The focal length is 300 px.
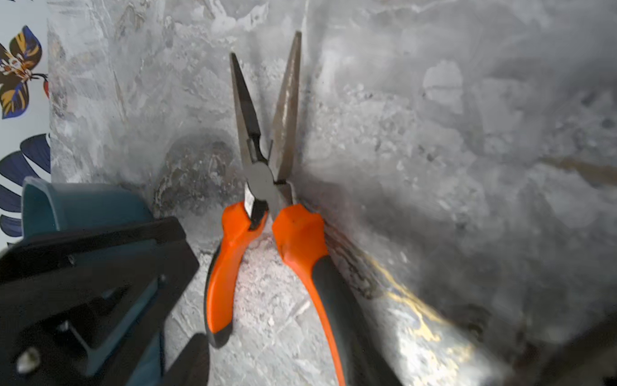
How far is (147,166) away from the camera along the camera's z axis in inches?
9.12

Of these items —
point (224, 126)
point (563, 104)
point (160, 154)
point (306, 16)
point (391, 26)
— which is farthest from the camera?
point (160, 154)

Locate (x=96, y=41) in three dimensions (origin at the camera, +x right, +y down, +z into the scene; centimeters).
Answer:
(-21.2, -14.2, 27.9)

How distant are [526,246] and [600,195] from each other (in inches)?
0.79

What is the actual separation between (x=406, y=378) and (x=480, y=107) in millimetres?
91

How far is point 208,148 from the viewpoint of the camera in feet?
0.589

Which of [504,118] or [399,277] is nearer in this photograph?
[504,118]

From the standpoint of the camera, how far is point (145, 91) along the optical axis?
223 millimetres

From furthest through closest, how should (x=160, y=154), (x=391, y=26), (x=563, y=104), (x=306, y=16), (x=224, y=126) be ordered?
(x=160, y=154)
(x=224, y=126)
(x=306, y=16)
(x=391, y=26)
(x=563, y=104)

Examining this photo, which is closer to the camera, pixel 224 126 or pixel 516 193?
pixel 516 193

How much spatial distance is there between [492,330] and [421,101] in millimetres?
70

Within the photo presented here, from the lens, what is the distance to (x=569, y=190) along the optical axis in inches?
3.36

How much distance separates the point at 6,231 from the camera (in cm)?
47.0

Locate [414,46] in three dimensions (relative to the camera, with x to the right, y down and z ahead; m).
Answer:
(0.035, -0.046, 0.104)

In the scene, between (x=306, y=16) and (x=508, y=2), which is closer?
(x=508, y=2)

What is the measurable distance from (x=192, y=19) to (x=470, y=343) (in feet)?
0.670

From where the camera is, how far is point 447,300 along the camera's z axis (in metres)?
0.106

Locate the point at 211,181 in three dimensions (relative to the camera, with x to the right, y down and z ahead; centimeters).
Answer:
(-6.0, -0.7, 18.0)

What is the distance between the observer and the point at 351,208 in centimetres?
12.4

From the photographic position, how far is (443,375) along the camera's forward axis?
10.9 cm

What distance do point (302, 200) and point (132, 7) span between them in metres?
0.217

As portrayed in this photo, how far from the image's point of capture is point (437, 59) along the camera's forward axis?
10.0 centimetres

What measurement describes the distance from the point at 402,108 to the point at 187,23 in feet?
0.495
